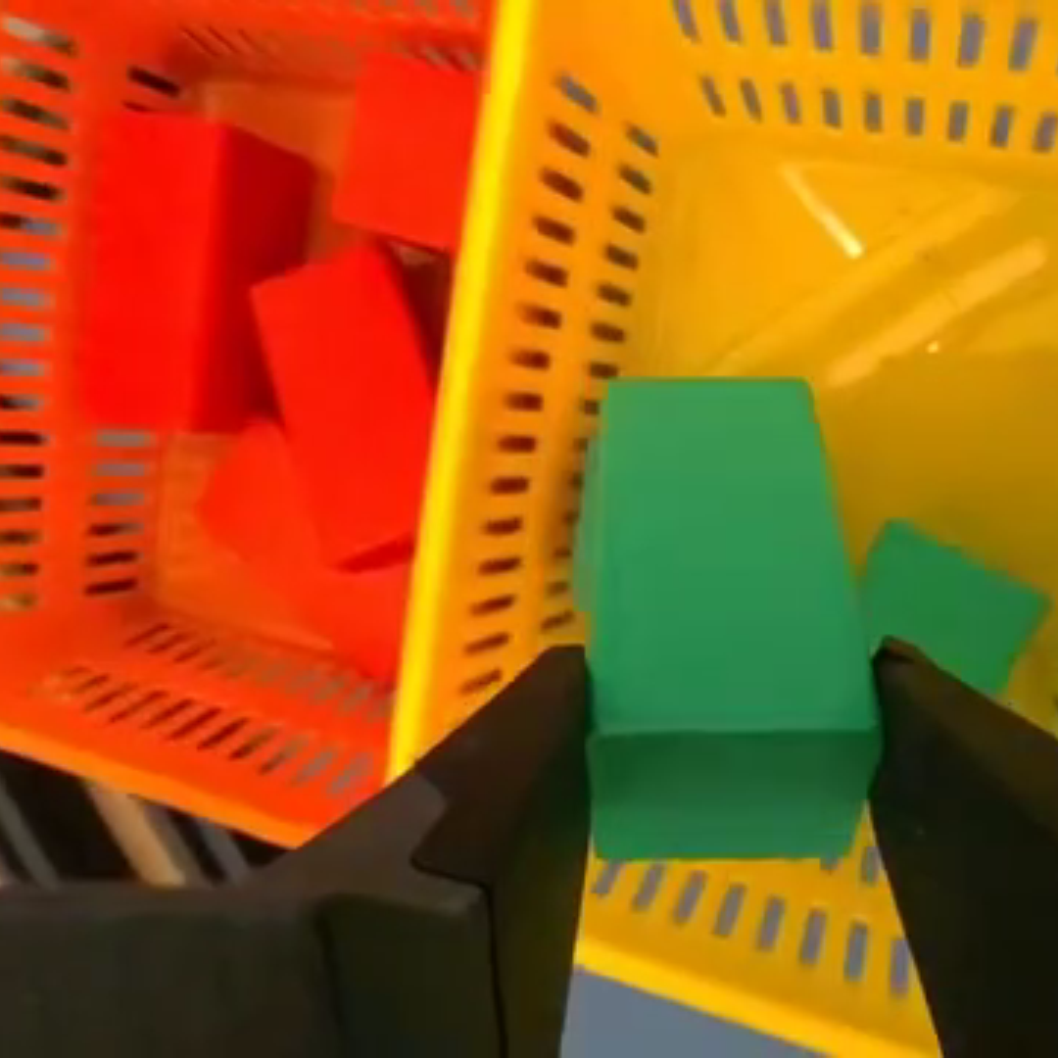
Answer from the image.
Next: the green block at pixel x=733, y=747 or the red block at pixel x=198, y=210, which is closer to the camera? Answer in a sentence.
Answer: The closer one is the green block.
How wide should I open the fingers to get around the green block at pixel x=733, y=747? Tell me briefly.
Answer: Looks like 2.9 cm.
